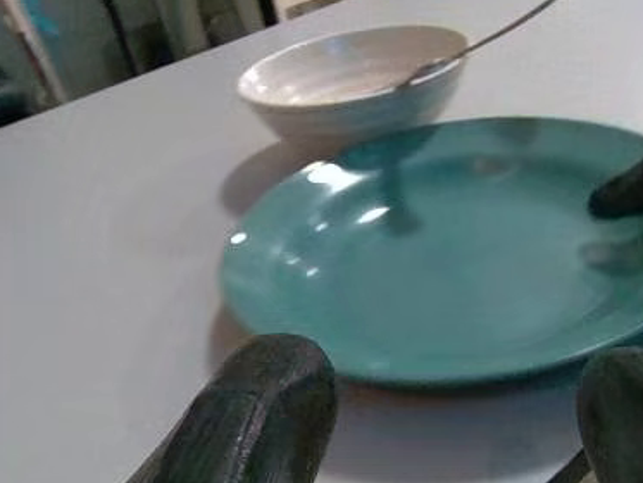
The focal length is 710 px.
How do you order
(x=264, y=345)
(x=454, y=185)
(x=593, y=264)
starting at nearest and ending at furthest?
(x=264, y=345) → (x=593, y=264) → (x=454, y=185)

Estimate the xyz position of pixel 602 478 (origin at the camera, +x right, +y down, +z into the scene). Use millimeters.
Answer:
(39, 33, 93)

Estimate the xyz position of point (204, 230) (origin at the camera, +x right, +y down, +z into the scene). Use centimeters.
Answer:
(-6.9, -0.6, 43.0)

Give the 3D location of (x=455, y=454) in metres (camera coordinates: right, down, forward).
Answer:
(0.047, 0.075, 0.239)

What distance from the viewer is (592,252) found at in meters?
0.316

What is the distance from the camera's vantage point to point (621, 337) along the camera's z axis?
245 millimetres

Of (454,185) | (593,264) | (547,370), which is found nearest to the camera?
(547,370)

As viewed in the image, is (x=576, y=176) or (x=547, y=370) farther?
(x=576, y=176)

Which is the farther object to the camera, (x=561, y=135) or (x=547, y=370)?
(x=561, y=135)

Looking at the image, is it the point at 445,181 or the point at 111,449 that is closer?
the point at 111,449

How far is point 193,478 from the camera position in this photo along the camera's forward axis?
2.53 inches

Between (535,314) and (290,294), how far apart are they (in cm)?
11.5

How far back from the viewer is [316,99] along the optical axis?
525 millimetres

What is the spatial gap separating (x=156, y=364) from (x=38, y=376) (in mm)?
61

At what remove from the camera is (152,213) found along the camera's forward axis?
0.470 m

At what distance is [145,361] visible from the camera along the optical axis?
33.1 cm

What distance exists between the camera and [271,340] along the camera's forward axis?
0.314 feet

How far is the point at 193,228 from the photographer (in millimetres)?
435

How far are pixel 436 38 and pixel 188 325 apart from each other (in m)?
0.270

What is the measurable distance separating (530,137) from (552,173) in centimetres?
2.9

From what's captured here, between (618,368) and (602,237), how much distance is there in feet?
0.831

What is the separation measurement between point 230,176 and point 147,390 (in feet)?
0.695

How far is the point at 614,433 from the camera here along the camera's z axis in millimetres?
86
